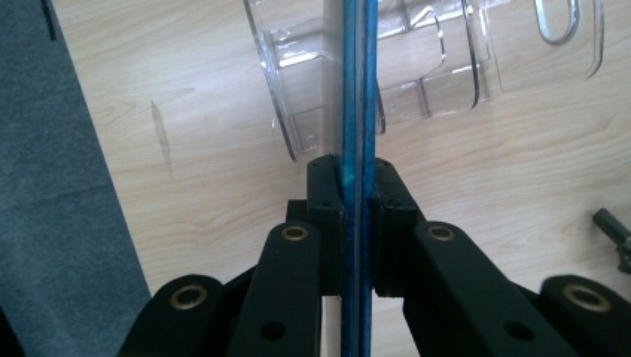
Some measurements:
(1) If I'm looking through this camera, how far away is point <396, 75>?
Solution: 14.8 in
(2) From the camera, how far is point <459, 271>?
Solution: 2.5 in
(3) Along the viewing direction, how far away is point <587, 247>?
Solution: 16.2 in
(4) What distance is point <157, 57> from the camera at?
Solution: 14.4 in
(5) Along the viewing direction, how far away is point <432, 67>?
Solution: 14.8 in
